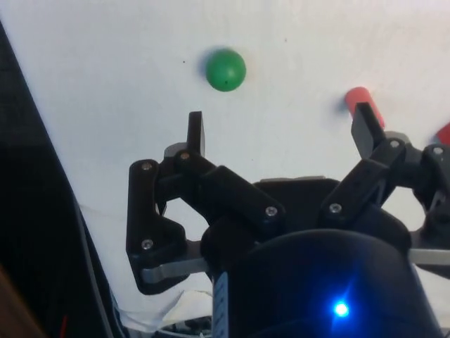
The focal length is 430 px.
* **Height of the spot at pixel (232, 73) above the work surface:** 4 centimetres.
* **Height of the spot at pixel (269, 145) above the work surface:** 0 centimetres.
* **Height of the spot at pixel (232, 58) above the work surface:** 3 centimetres.
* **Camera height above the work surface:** 43 centimetres.
